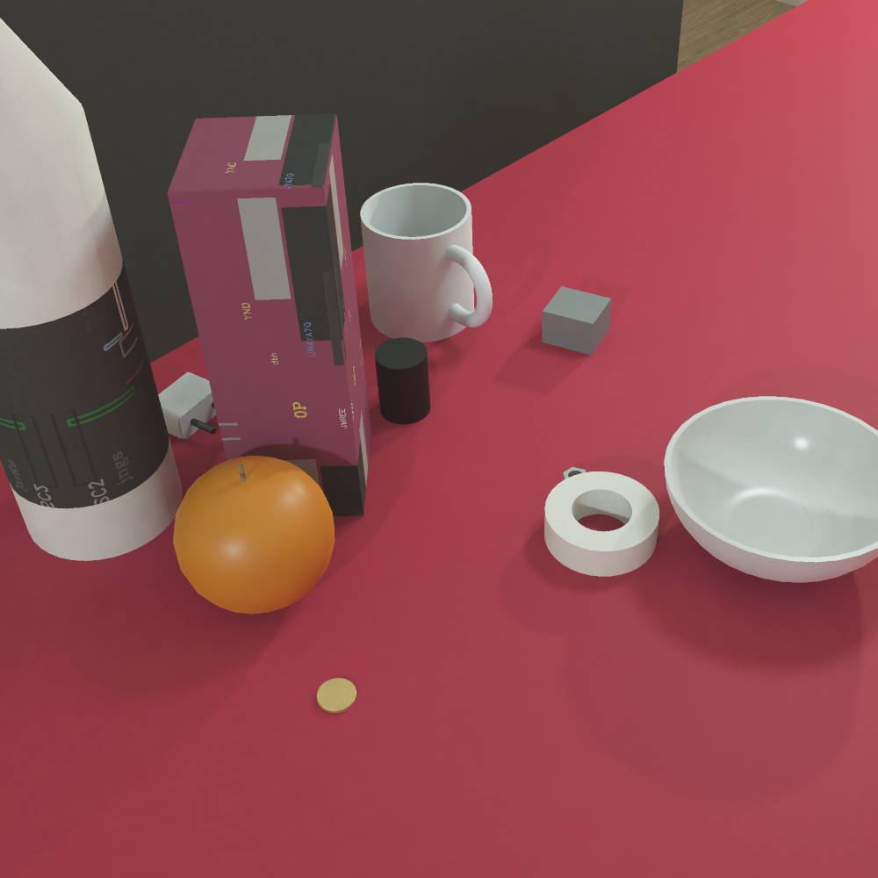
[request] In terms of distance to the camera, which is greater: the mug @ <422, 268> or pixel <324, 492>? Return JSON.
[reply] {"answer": "mug @ <422, 268>"}
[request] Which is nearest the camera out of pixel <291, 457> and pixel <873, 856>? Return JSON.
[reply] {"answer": "pixel <873, 856>"}
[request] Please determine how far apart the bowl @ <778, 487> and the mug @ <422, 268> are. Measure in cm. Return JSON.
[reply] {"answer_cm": 25.6}
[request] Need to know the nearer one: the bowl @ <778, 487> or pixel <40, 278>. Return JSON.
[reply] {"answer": "pixel <40, 278>"}
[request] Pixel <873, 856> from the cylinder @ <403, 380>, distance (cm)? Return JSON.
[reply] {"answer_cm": 35.3}
